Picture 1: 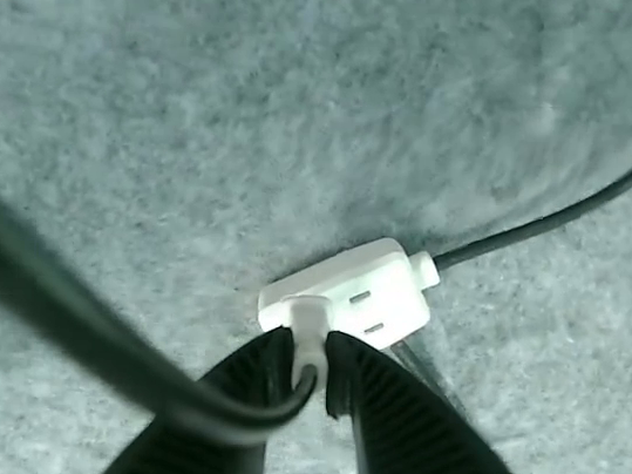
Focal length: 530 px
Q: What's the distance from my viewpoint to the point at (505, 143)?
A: 16.2 centimeters
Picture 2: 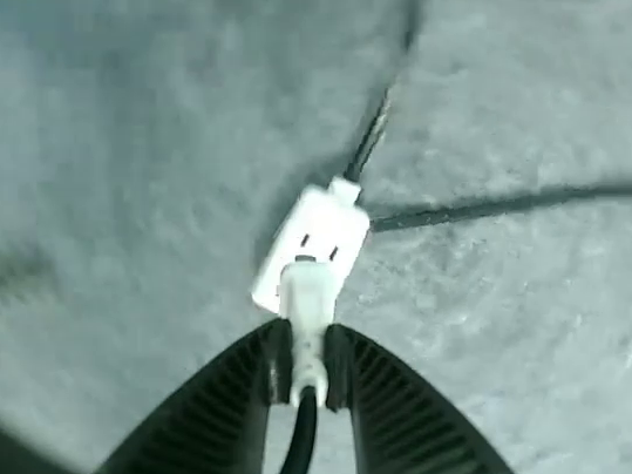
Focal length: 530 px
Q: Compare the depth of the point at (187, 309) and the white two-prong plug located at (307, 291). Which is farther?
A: the point at (187, 309)
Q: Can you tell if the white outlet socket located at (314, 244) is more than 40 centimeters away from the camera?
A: no
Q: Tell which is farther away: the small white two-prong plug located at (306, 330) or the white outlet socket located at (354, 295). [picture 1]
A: the white outlet socket
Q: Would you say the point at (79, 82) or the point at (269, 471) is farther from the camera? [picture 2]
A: the point at (269, 471)
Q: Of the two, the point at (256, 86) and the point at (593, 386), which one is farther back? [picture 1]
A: the point at (593, 386)
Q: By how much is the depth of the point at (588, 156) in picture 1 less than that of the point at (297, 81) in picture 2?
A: 3.5 centimeters
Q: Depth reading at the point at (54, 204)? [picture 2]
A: 21.0 centimeters
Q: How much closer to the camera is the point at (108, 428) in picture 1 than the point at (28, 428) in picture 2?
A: 4.2 centimeters
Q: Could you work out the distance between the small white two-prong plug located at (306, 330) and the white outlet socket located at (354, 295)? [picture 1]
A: 3.0 centimeters
